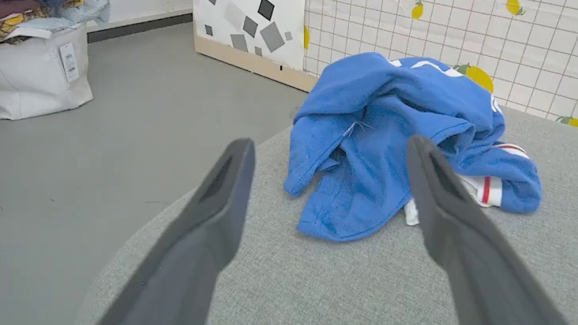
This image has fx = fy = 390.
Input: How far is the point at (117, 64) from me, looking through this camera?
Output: Approximately 1561 millimetres.
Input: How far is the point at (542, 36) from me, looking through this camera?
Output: Approximately 838 millimetres.
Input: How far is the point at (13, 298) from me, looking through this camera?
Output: Approximately 708 millimetres.
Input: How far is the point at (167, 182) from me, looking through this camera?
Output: Approximately 971 millimetres.
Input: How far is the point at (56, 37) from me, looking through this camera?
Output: Approximately 1092 millimetres.
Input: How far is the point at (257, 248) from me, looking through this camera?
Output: Approximately 302 millimetres.
